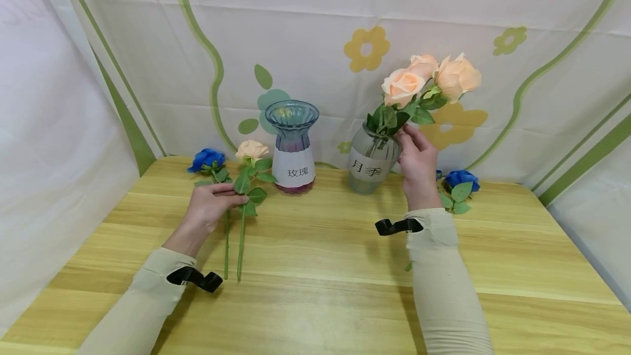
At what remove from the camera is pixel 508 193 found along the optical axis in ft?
2.036

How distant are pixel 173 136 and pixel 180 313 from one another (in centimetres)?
46.9

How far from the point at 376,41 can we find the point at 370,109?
14.2 cm

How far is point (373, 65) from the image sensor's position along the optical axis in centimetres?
44.5

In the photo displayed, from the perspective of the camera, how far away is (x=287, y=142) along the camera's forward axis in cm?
45.7

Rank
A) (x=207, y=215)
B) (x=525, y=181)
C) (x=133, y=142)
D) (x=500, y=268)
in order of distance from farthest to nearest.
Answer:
1. (x=525, y=181)
2. (x=133, y=142)
3. (x=500, y=268)
4. (x=207, y=215)

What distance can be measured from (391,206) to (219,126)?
469mm

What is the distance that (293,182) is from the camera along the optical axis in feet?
1.723

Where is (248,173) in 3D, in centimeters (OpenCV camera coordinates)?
(-15.0, -1.0, 52.4)

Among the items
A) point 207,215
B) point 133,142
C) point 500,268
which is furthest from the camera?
point 133,142

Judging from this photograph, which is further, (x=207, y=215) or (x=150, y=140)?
(x=150, y=140)

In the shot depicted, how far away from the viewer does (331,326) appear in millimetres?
371

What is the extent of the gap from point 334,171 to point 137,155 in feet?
1.645

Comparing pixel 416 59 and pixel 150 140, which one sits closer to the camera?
pixel 416 59

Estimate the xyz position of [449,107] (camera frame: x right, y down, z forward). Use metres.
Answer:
(0.286, -0.167, 0.508)

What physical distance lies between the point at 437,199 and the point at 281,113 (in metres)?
0.332

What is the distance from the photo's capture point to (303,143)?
469 millimetres

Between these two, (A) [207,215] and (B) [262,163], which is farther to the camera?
(B) [262,163]

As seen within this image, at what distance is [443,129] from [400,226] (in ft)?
1.015

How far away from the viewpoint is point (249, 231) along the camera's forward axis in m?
0.487

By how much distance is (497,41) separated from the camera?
0.409 m

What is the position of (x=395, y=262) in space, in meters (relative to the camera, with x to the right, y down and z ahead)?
(0.155, 0.184, 0.456)

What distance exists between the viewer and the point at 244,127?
0.571 m
